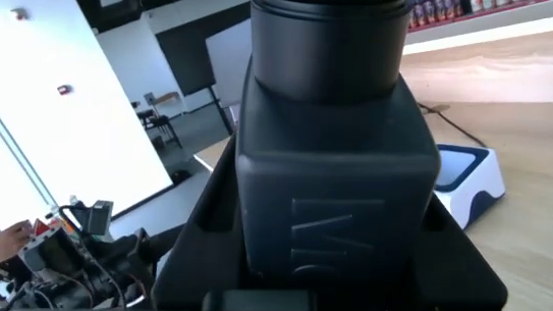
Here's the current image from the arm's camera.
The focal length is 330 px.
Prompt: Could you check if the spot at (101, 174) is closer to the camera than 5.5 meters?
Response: Yes

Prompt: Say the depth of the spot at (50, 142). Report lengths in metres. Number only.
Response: 2.8

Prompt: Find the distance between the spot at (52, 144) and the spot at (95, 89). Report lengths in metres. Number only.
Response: 0.6

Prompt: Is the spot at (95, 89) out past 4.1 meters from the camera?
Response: No

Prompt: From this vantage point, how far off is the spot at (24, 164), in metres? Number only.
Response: 2.8

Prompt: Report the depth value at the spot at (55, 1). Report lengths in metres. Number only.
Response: 2.7

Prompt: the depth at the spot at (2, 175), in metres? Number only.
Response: 2.7

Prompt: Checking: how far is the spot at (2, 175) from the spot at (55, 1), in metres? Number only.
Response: 1.5

